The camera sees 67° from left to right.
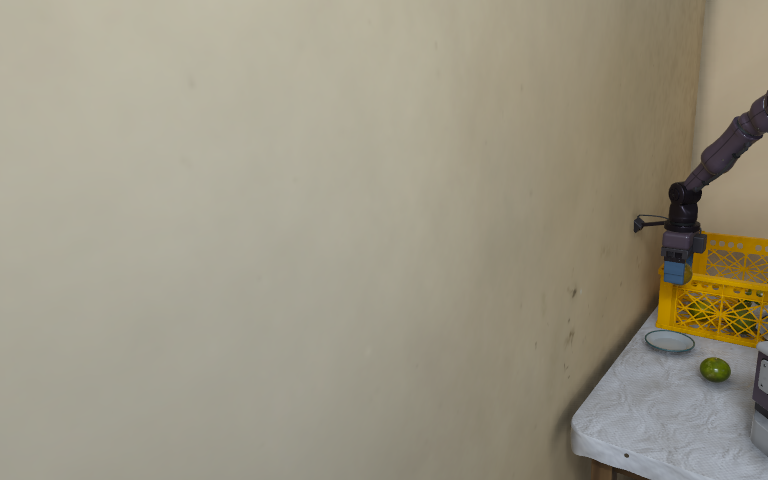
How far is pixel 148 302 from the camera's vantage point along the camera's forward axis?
1.306ft

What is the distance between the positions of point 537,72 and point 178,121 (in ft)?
1.908

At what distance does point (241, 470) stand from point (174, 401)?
0.335 feet

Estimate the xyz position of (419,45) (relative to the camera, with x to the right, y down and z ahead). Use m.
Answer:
(0.037, -0.202, 0.600)

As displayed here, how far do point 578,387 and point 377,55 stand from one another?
0.869 metres

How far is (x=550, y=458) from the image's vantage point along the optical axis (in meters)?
1.086

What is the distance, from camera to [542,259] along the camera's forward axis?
0.930 m

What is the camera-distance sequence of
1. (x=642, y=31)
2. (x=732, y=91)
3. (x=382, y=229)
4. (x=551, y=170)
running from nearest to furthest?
(x=382, y=229), (x=551, y=170), (x=642, y=31), (x=732, y=91)

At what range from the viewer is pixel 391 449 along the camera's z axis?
659mm

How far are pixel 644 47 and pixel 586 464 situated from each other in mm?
908

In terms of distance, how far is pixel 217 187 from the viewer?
1.409ft

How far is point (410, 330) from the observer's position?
0.657 meters

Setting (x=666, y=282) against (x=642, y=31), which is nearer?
(x=642, y=31)

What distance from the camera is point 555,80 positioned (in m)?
0.877

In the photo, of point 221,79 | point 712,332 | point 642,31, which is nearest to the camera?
point 221,79

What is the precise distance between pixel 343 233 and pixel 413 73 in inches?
7.39

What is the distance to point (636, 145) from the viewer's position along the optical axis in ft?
4.109

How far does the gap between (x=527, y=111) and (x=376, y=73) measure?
33.8 centimetres

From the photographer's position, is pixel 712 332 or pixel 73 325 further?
pixel 712 332

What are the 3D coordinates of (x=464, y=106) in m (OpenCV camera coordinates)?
(0.096, -0.159, 0.684)

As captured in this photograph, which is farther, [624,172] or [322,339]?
[624,172]

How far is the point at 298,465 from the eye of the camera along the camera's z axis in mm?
540

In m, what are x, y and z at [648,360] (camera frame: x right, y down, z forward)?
(0.579, 0.264, 1.260)
